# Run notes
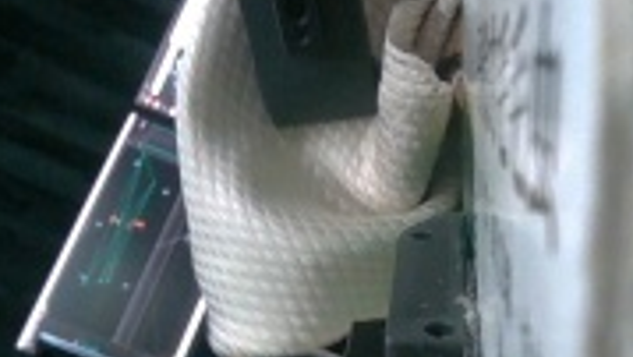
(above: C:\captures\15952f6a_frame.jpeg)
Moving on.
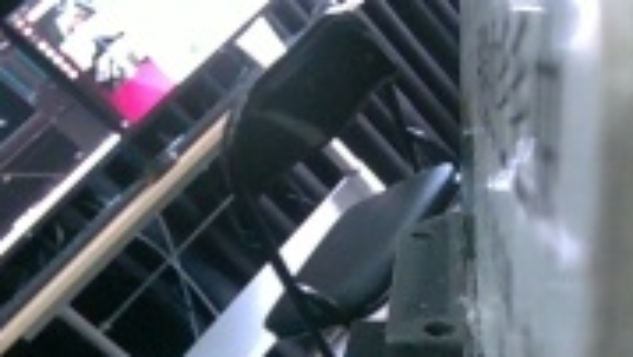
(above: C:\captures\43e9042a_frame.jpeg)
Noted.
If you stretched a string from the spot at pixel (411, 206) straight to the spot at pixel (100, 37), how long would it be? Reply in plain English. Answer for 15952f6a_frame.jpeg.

It comes to 2.14 m.

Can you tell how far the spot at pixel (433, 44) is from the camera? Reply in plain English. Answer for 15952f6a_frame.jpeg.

0.15 m from the camera.

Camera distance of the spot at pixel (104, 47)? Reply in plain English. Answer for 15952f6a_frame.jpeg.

2.19 m, roughly.

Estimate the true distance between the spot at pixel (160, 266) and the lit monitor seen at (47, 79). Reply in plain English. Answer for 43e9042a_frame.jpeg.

Just about 0.52 m.

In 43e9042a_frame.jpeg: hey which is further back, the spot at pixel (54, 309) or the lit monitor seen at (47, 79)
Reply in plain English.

The lit monitor seen at (47, 79) lies farther out.

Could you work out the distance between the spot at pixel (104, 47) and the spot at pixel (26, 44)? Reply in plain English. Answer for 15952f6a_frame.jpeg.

About 0.19 m, straight-line.

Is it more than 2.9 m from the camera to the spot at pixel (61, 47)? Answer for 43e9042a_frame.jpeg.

No

